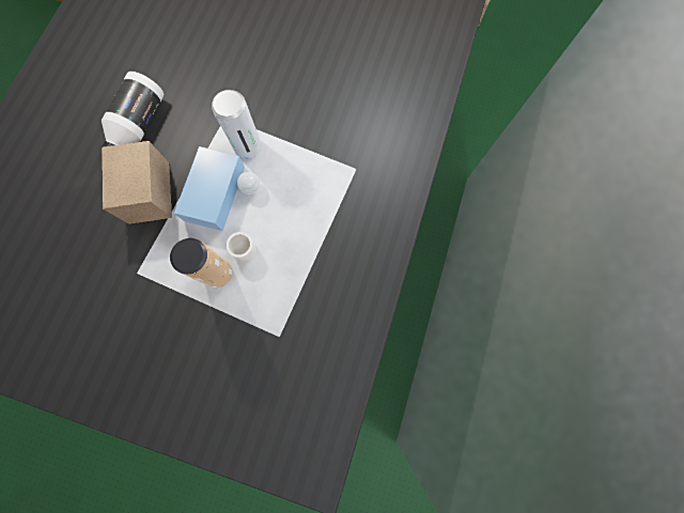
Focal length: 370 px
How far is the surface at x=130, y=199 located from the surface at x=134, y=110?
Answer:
18.1 cm
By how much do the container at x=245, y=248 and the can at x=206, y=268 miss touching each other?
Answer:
1.3 cm
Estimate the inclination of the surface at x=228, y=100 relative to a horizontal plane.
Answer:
0 deg
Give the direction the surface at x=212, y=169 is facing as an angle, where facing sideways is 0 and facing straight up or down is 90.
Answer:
90 deg
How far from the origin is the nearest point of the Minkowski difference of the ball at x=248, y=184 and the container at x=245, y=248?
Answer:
7.7 cm
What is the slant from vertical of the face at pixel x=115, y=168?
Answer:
90 deg
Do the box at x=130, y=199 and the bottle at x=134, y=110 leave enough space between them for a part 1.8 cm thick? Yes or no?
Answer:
No
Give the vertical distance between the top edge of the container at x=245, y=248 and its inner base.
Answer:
2.7 cm
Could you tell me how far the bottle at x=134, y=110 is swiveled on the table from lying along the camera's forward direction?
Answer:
17 deg
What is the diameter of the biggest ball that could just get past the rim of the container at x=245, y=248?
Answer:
3.6 cm
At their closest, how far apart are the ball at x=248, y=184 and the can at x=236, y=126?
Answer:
3.7 cm
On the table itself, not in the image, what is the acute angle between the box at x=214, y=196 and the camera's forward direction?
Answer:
13 deg
